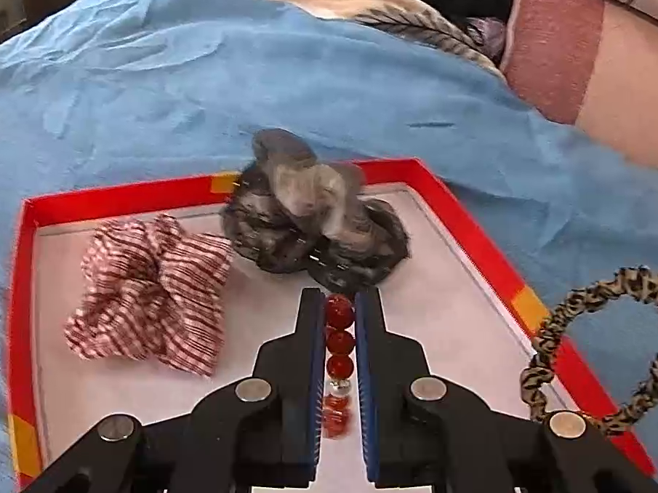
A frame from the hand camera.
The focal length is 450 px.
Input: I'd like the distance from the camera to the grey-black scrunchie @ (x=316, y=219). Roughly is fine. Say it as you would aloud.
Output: Twenty centimetres.
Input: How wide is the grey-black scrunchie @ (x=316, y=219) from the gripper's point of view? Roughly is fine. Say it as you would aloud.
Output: Nine centimetres.
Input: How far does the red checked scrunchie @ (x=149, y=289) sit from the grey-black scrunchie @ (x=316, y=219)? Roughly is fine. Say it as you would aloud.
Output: Eight centimetres.
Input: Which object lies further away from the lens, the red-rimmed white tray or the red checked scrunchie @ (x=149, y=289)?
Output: The red-rimmed white tray.
